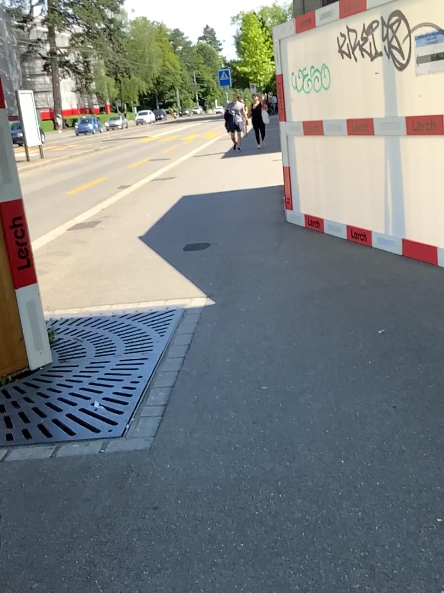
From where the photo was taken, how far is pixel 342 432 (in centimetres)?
292

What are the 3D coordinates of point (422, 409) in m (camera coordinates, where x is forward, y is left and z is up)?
(3.03, -0.86, -0.48)

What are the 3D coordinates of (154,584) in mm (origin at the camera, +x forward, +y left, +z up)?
(2176, 202, -864)

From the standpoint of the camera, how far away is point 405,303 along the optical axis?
445 centimetres

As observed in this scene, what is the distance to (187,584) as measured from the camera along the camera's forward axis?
7.07 feet

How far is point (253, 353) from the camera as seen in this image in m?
3.95

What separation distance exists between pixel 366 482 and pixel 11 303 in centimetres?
246

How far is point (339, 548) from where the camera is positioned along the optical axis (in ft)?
7.25

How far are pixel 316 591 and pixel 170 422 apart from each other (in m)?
1.32

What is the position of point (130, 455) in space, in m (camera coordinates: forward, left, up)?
(2.97, 0.37, -0.66)

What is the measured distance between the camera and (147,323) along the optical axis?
4.85 meters

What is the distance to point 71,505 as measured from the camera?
267cm

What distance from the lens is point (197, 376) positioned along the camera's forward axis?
12.3ft

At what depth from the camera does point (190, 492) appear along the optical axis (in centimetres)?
264
